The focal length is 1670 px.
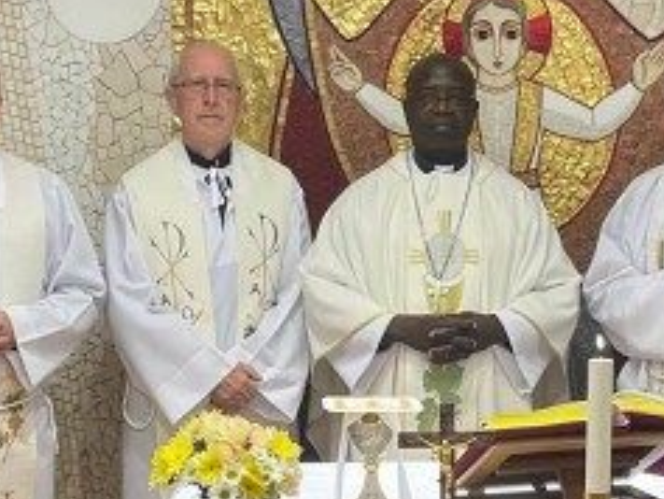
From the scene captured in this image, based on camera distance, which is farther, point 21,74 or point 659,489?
point 21,74

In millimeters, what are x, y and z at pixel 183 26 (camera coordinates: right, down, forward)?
(-512, -774, 5958)

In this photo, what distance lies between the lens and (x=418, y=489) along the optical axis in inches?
148

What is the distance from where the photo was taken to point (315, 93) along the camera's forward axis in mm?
5982

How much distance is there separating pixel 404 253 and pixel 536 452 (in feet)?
7.25

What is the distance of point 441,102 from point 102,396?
158 centimetres

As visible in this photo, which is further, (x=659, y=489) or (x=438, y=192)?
(x=438, y=192)

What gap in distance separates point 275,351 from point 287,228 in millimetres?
413

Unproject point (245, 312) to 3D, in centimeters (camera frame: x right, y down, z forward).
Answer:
(-28, 20, 542)

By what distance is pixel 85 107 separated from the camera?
5944mm

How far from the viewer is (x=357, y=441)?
3392mm

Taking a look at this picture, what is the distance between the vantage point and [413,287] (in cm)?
543

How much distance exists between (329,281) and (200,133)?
25.3 inches

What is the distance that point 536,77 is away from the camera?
19.6 feet

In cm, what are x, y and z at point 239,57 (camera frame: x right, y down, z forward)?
(-32, -67, 599)

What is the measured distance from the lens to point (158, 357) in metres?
5.29

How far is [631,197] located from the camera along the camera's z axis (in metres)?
5.57

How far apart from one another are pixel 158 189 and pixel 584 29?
166cm

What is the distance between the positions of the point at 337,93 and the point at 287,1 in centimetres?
37

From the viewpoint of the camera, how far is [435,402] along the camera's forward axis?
3631 millimetres
